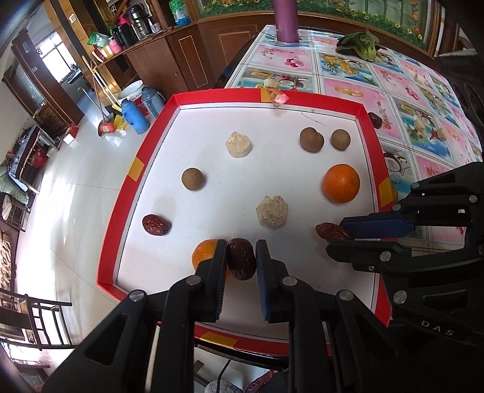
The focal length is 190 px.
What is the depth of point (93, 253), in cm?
102.6
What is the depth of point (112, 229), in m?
0.159
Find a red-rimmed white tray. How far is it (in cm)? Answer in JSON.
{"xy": [305, 101], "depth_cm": 20.3}
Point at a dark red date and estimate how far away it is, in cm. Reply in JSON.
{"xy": [240, 260], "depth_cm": 11.2}
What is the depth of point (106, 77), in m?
1.189
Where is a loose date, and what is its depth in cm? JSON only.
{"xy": [156, 224], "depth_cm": 16.1}
